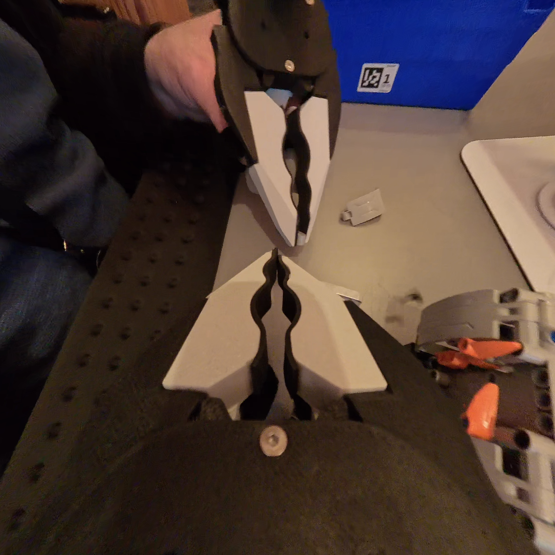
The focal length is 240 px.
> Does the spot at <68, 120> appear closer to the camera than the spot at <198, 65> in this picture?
No
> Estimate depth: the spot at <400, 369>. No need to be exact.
About 7 cm
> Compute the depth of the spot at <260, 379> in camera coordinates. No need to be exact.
About 7 cm
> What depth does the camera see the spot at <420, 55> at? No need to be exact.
About 25 cm
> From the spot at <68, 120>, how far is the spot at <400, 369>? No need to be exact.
About 35 cm
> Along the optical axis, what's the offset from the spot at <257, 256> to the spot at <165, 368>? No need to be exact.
About -16 cm
